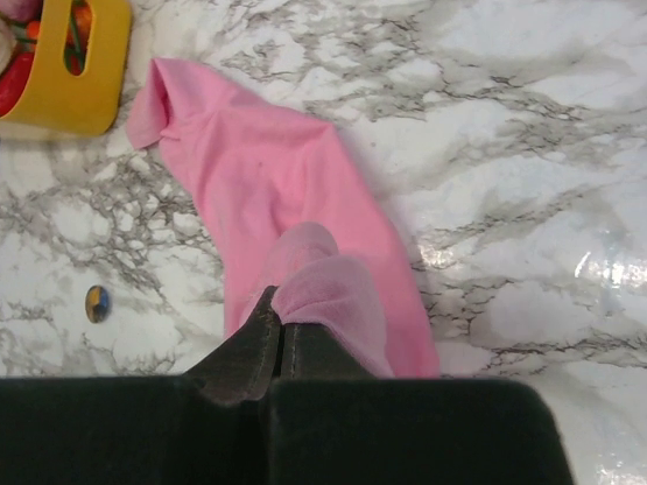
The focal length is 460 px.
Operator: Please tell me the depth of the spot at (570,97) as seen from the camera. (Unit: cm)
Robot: Roughly 32.7 centimetres.
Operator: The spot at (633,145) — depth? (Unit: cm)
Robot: The depth is 30.8 centimetres.
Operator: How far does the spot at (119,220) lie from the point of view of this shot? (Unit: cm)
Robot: The spot at (119,220) sits about 51.9 centimetres away.
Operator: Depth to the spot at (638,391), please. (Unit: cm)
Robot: The camera is 29.6 centimetres from the spot at (638,391).
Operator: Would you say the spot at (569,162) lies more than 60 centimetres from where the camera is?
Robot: No.
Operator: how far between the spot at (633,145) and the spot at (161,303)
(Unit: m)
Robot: 0.435 metres
